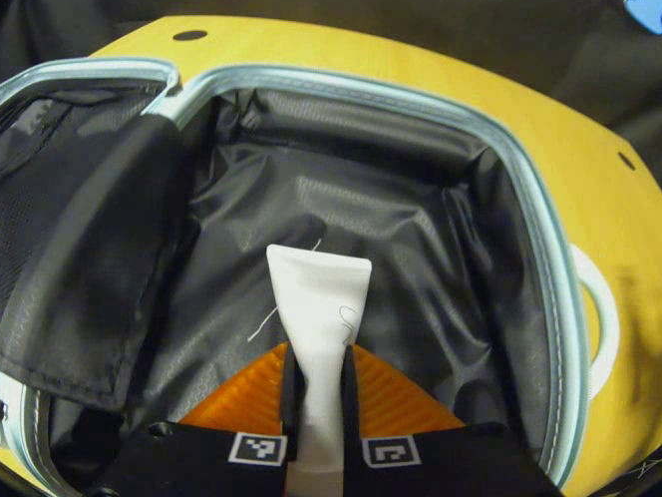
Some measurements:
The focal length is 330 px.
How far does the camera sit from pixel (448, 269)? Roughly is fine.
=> 8 inches or so.
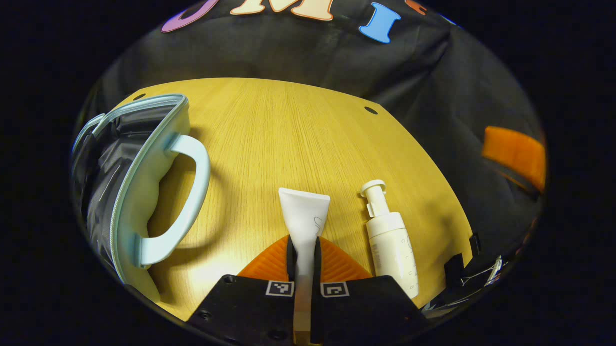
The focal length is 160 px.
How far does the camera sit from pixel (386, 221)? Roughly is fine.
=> 6 inches or so.
